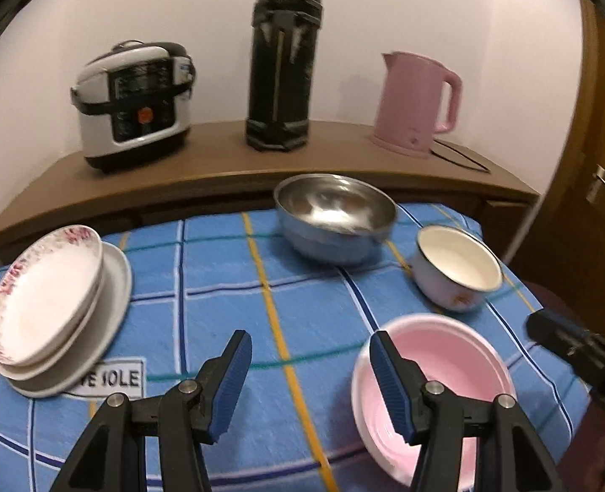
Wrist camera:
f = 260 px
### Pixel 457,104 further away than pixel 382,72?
Nope.

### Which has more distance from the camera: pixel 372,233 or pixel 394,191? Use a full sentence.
Measured from the camera, the farther of pixel 394,191 and pixel 372,233 is pixel 394,191.

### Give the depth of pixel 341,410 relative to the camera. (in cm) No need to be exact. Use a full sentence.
The camera sees pixel 341,410 at a depth of 15 centimeters.

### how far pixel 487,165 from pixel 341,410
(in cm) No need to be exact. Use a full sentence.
The estimated distance from pixel 341,410 to pixel 487,165 is 84 centimeters.

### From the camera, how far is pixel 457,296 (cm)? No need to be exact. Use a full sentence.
The distance from the camera to pixel 457,296 comes out to 20 centimeters.

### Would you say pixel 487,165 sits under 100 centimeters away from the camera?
Yep.

